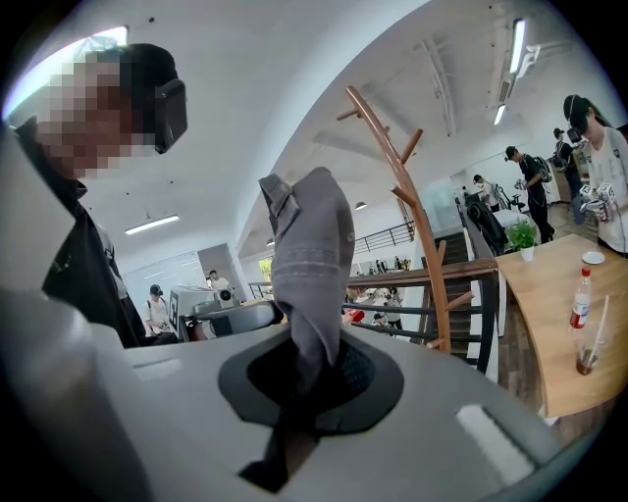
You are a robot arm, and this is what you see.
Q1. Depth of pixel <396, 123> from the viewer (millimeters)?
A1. 2582 mm

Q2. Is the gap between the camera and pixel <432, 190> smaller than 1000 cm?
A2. yes

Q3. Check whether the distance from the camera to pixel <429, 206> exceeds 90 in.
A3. yes

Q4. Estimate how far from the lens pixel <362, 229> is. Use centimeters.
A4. 737.6 cm

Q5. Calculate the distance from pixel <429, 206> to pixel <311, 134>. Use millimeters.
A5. 6660 mm

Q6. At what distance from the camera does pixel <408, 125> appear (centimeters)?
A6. 268.0 cm

